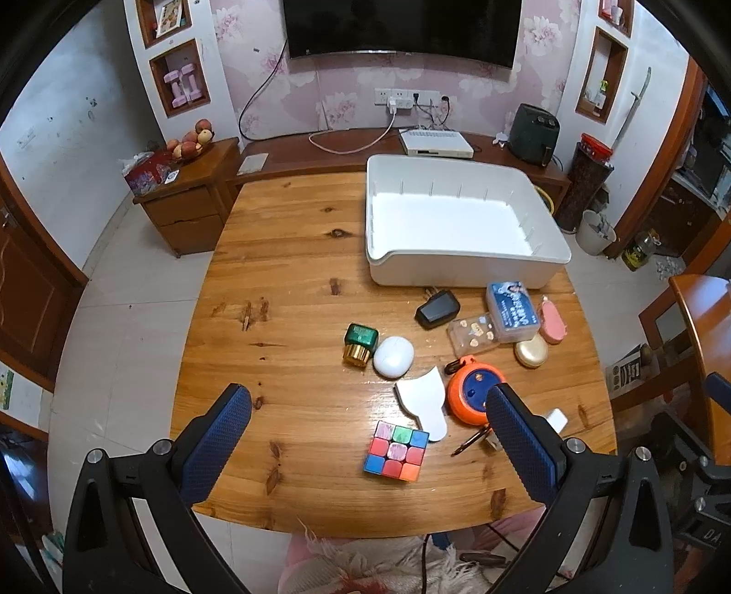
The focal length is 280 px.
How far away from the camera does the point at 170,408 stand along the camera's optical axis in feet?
2.948

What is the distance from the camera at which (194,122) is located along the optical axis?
3.440 ft

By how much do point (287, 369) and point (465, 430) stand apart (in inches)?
9.22

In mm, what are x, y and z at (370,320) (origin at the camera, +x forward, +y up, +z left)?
(380, -31, -7)

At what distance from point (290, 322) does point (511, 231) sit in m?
0.422

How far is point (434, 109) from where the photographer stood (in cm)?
120.6

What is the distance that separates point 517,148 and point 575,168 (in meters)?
0.362

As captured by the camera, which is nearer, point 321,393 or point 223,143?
point 321,393

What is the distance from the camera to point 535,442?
2.60 inches

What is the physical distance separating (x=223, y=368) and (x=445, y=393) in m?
0.290

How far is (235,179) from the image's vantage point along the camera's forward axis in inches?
43.92

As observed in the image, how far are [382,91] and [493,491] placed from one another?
152.4 centimetres

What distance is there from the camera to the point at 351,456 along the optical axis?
0.285m

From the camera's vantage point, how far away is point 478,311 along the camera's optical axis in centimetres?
38.6

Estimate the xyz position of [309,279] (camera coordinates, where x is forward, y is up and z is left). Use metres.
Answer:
(0.420, 0.027, 0.084)

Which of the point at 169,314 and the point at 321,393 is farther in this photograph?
the point at 169,314

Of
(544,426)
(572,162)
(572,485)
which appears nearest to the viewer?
(572,485)

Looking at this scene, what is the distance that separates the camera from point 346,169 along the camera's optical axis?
1.119 m

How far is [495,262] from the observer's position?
1.126 ft

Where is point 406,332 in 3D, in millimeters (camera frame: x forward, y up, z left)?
(370, -47, -54)

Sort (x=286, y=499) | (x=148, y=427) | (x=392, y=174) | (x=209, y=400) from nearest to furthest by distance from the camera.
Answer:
(x=286, y=499) → (x=209, y=400) → (x=392, y=174) → (x=148, y=427)

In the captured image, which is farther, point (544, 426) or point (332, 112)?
point (332, 112)

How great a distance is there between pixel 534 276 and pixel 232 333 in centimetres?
45.0
